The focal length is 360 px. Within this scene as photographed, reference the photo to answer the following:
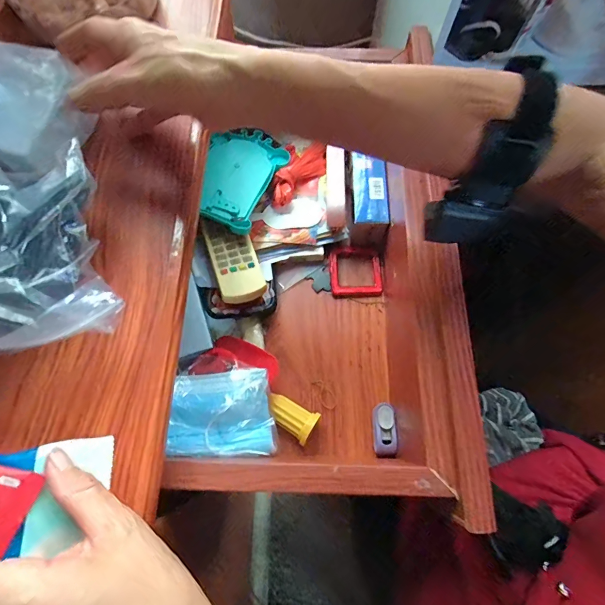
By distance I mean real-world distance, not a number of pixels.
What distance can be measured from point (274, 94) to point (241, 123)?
37 mm

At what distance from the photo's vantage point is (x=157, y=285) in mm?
259

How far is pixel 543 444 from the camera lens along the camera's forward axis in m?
0.407

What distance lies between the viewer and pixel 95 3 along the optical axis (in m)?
0.325

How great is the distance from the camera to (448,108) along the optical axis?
0.210m

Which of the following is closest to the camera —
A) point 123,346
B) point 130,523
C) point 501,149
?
point 130,523

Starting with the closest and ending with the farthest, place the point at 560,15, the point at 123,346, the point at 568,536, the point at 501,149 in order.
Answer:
the point at 501,149
the point at 123,346
the point at 568,536
the point at 560,15

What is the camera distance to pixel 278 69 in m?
0.207

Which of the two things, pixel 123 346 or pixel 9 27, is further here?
pixel 9 27

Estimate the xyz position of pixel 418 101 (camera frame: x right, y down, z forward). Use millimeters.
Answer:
(68, -119, 210)

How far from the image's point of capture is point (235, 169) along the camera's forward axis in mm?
415

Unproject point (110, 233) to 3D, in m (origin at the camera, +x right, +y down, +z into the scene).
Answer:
(-0.146, -0.052, 0.270)

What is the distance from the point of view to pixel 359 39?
655mm

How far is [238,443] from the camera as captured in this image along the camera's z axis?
1.085 ft

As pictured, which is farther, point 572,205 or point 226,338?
point 226,338

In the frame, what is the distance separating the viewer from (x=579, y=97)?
20.2 cm

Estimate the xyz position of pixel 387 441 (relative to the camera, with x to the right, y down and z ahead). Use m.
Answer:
(0.086, 0.142, 0.362)

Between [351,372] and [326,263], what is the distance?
0.445 ft

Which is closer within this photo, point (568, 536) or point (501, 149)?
point (501, 149)

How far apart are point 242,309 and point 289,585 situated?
2.576 feet

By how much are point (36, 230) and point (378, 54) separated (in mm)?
385

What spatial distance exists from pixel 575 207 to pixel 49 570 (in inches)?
13.61

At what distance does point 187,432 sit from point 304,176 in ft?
1.079
